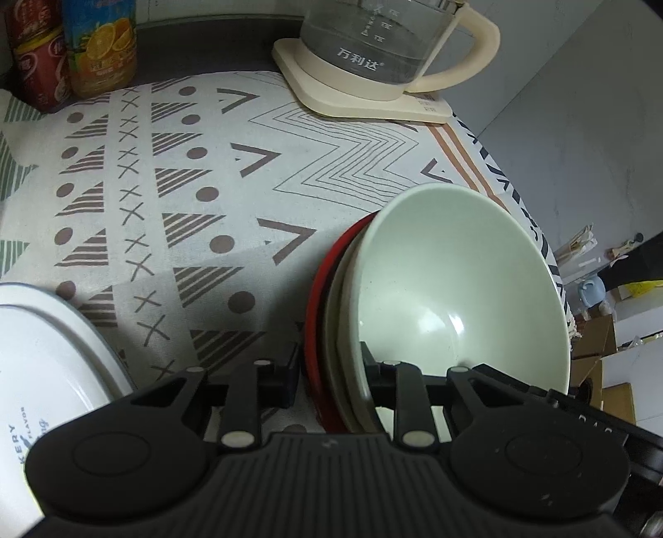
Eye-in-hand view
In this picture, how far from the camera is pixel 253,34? about 28.4 cm
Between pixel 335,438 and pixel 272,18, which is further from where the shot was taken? pixel 272,18
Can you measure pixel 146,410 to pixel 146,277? about 13.9 cm
